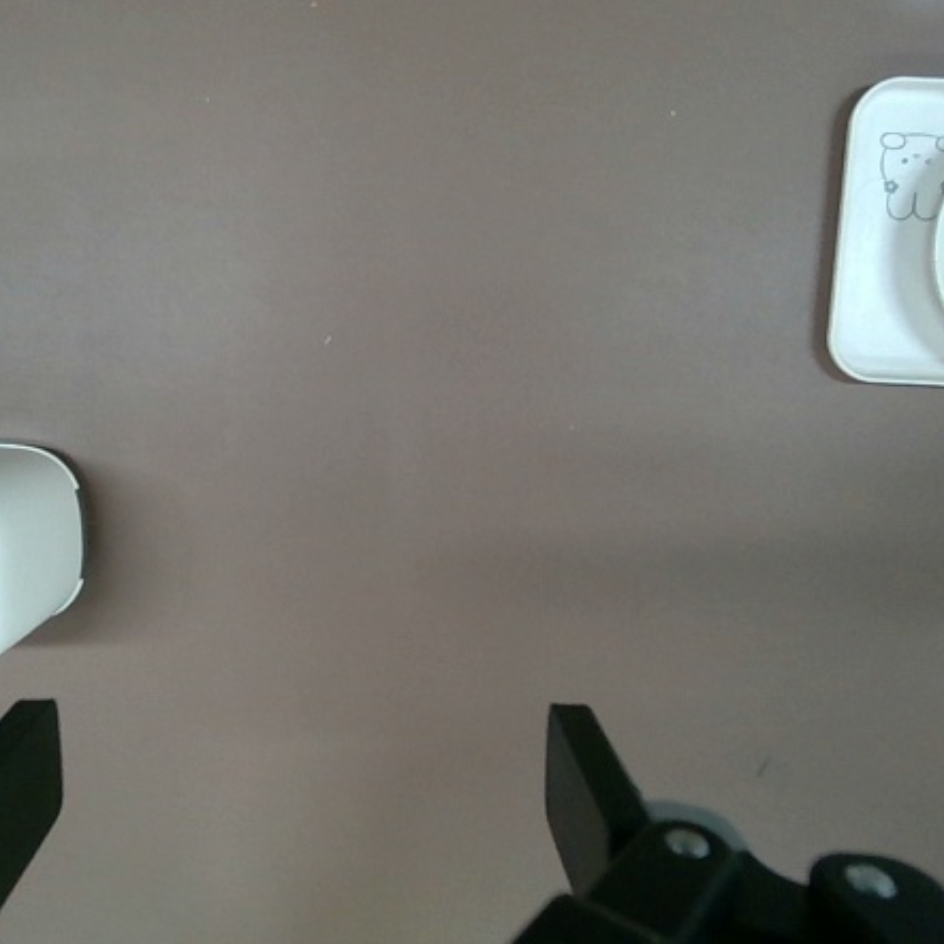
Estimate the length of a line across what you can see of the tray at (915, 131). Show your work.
Actual size ≈ 22.3 cm
Edge pixels: (928, 383), (942, 80)
Size in the image = sqrt((942 - 928)^2 + (383 - 80)^2) = 303 px
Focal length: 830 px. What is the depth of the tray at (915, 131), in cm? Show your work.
Distance = focal length * actual size / size in the image = 830 * 22.3 / 303 = 61.1 cm
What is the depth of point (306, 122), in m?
0.614
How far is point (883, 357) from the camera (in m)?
0.621
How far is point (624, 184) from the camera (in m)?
0.616
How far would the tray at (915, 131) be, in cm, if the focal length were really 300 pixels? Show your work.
Distance = focal length * actual size / size in the image = 300 * 22.3 / 303 = 22.1 cm
